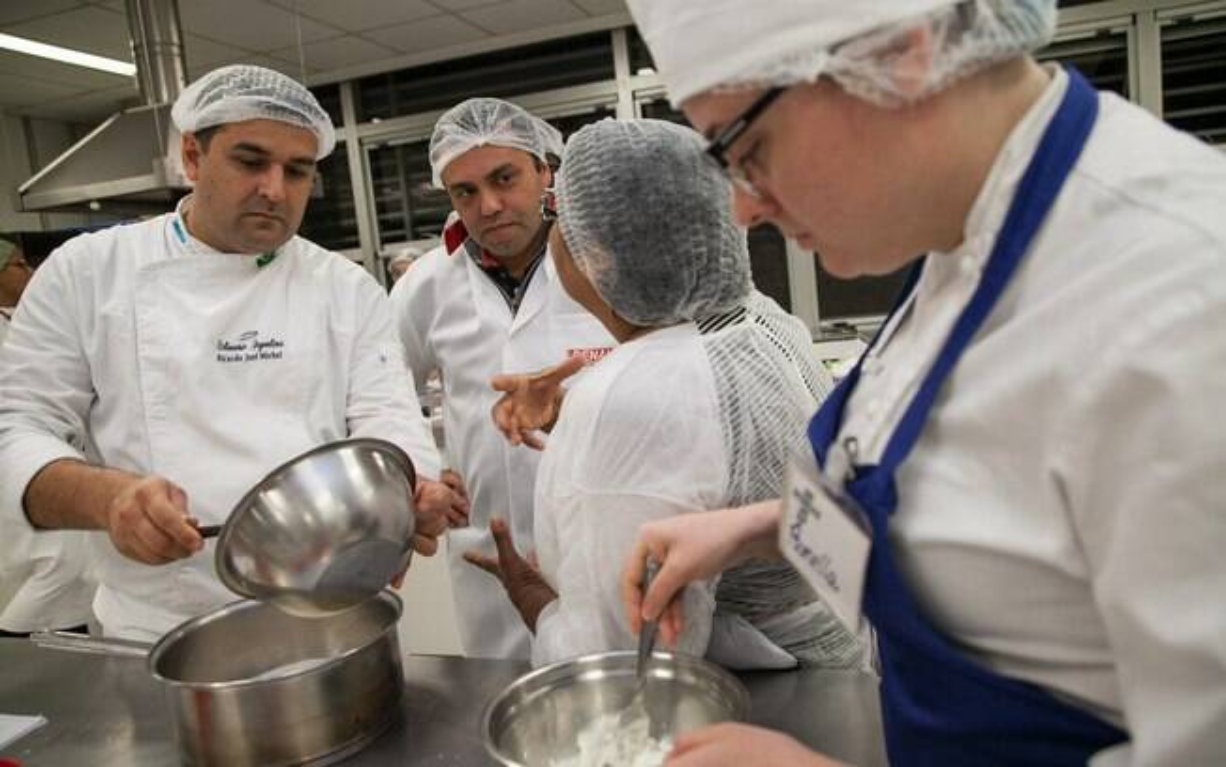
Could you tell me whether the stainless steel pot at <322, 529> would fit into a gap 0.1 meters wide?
No

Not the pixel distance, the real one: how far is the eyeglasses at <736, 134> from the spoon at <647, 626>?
0.58 meters

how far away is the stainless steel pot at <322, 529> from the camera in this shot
1.36 meters

